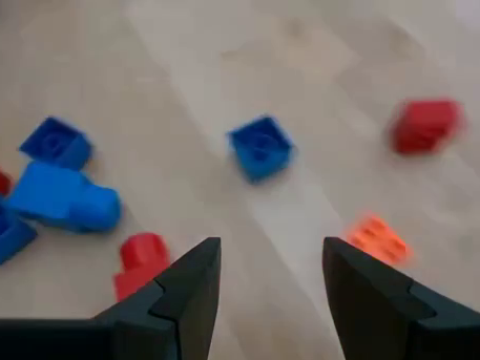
If a robot told to pick up whichever of the orange block located at 374,237 or the blue square brick located at 262,145 is on the left grabbed the wrong one, which did it grab?
The orange block
If the arm must stay on the far side of the blue square brick located at 262,145 from the orange block located at 374,237, which side of the blue square brick located at 262,145 should it be on, left or right?
Left
